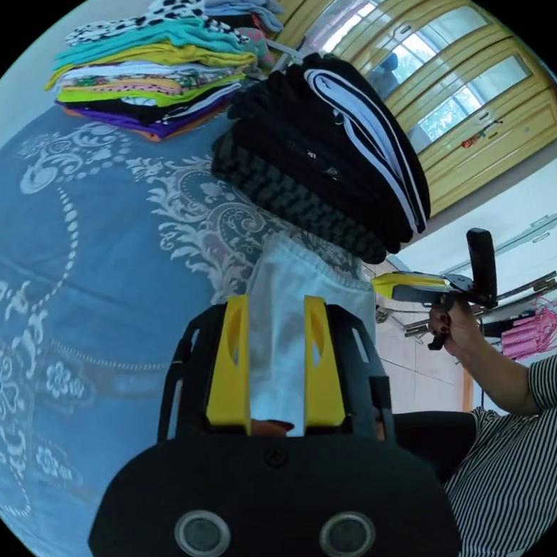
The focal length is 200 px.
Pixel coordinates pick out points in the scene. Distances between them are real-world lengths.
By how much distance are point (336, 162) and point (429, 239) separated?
2.090 meters

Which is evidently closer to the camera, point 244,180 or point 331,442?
point 331,442

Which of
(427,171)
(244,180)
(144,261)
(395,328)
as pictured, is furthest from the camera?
(395,328)

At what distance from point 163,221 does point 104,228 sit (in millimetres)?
116

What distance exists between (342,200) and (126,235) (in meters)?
0.446

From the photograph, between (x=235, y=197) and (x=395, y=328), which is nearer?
(x=235, y=197)

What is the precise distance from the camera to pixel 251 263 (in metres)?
0.395

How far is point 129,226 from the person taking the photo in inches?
12.22

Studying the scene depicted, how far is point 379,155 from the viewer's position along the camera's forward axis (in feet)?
1.116

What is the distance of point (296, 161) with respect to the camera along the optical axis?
37.5cm

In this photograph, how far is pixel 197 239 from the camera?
363 mm

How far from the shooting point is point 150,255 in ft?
1.020

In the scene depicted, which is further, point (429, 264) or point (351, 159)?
point (429, 264)

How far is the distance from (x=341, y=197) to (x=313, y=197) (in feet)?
0.206

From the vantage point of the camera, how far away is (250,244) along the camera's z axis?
41.3 centimetres

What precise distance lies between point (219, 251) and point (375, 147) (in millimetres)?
368

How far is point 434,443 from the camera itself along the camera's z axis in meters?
0.305

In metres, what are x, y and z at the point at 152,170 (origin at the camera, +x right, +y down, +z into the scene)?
(-0.283, -0.256, 0.375)

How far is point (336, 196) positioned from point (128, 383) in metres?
0.526

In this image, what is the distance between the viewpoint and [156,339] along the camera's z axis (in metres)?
0.266

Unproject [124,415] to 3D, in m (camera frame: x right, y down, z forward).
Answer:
(-0.229, 0.192, 0.196)

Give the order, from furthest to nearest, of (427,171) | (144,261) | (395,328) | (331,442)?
(395,328)
(427,171)
(144,261)
(331,442)

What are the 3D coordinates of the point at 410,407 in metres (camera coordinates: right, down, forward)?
(1.421, 1.303, 1.570)
